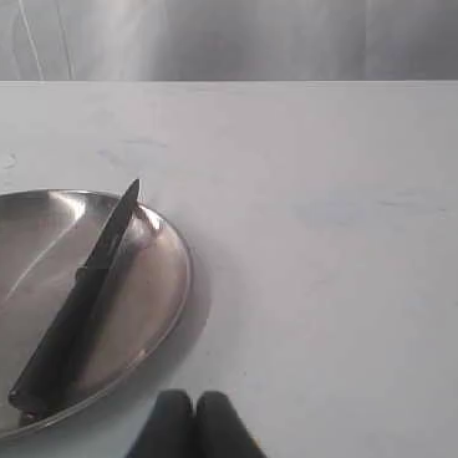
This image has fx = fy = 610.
(1) Which side of the image would the round steel plate at pixel <162, 249> move toward on its way to the black knife at pixel <76, 311>, the left or the right?
a: left b: right
Solution: a
(2) Say the robot moves its gripper 4 inches forward in the direction it's pointing. Would the fingertips end up short of where they'd be level with the black knife at pixel <76, 311>?
a: No b: Yes
Solution: b
